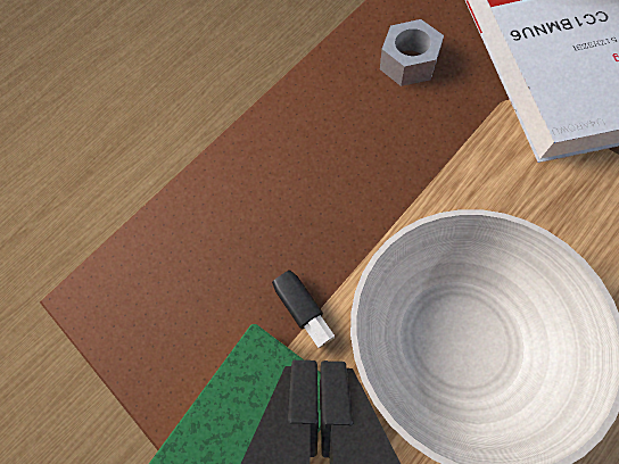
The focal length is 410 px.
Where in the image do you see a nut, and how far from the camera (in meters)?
[411,41], 0.312 meters

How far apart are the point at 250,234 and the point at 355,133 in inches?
4.10

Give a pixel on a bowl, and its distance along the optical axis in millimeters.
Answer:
[489,345], 234 millimeters

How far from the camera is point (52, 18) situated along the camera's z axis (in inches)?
60.45

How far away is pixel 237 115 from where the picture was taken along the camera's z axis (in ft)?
4.288

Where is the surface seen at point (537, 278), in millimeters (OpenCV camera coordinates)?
(123, 25, 227)

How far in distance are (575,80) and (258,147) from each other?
0.210 metres

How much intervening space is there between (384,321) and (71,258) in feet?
3.914

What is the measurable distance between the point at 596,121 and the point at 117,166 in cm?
128.6

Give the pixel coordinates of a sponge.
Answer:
(219, 430)

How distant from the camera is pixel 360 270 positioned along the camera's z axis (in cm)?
25.9

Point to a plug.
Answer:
[303, 307]

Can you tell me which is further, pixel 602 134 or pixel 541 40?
pixel 541 40

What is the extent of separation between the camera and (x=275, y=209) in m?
0.282

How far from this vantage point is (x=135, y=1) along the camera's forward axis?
1.529 m

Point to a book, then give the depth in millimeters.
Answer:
(580, 41), 278 millimeters

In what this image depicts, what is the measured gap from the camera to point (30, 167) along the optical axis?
130.2 cm

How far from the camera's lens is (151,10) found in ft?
4.937

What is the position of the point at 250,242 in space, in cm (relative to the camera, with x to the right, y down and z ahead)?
(-3.9, 0.7, 27.4)

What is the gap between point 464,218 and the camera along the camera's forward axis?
8.74 inches
